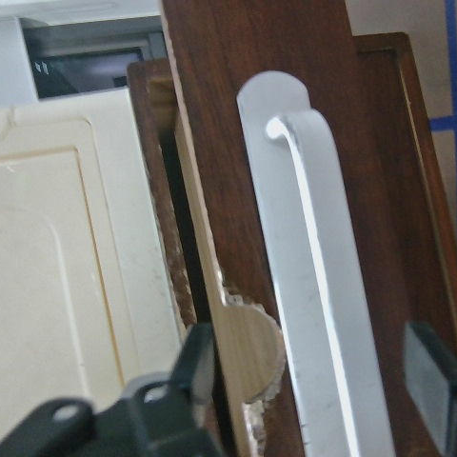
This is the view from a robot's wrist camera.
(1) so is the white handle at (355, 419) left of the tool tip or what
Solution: no
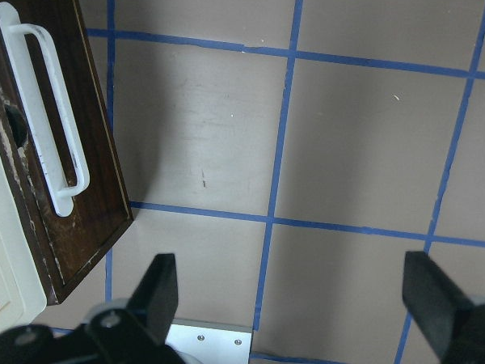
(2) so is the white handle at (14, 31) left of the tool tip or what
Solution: yes
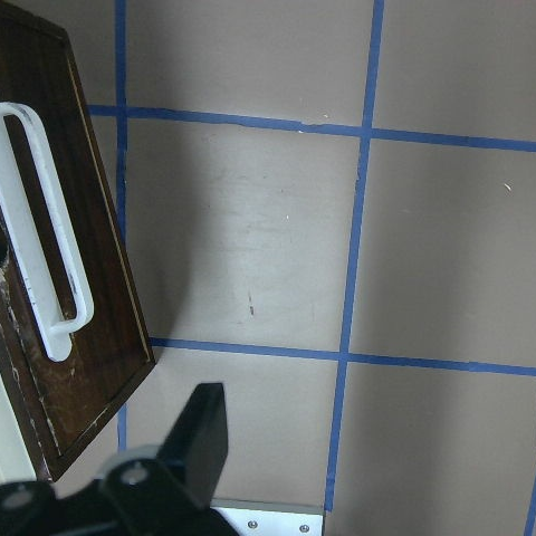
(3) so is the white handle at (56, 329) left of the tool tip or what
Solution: yes
